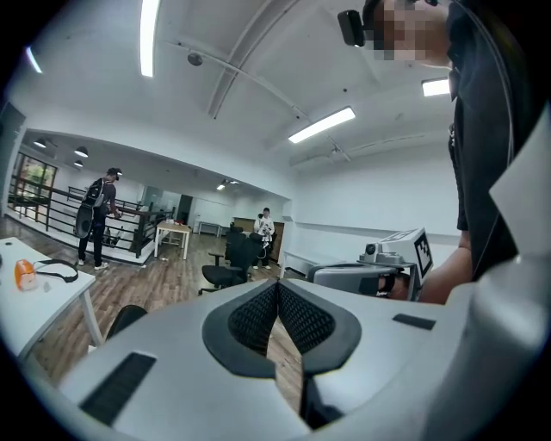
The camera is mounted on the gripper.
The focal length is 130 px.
range to the spot at 323,141	2.64 m
straight-line distance the spot at 325,205 to the spot at 207,251	3.97 m
the spot at 249,194 camera depth	5.62 m
